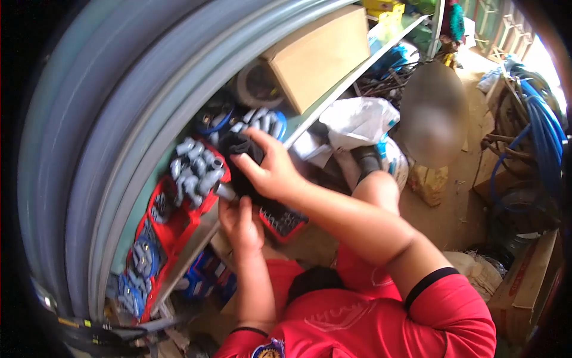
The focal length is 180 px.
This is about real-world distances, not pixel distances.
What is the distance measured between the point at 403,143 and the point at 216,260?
1.322 m

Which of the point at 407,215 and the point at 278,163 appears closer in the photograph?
the point at 278,163

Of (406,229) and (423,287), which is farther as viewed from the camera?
(406,229)

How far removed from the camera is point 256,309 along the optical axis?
0.335 meters

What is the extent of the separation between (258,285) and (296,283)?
18.9 centimetres

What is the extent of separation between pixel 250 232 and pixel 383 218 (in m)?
0.234

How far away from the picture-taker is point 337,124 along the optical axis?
73.5 cm

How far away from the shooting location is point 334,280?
0.506 metres

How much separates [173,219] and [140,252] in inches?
8.10

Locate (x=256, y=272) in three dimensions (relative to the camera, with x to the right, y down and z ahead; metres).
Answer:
(-0.082, 0.182, 0.339)

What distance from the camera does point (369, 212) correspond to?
0.290 meters

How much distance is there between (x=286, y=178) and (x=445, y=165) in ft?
3.973

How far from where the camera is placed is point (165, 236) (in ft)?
1.789

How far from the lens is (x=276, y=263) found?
70.8 centimetres

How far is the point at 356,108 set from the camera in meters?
0.741

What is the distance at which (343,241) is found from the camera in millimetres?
304

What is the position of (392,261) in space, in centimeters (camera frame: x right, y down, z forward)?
(18.0, 14.4, 28.5)

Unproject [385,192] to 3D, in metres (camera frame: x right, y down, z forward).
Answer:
(0.205, 0.019, 0.385)

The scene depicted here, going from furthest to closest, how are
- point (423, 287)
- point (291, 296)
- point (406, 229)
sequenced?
1. point (291, 296)
2. point (406, 229)
3. point (423, 287)

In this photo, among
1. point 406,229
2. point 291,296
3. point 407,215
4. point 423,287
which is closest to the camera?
point 423,287

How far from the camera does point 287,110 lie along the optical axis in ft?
1.903

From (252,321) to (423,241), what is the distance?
1.310 feet
